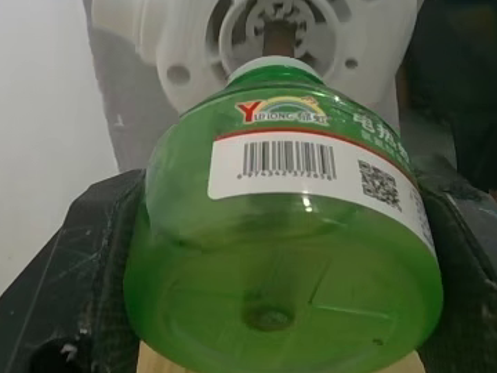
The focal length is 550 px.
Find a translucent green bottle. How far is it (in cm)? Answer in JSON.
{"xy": [283, 267], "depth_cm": 6.6}
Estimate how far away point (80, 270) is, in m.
0.07
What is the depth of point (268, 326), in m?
0.07
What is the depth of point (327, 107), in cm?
7.7
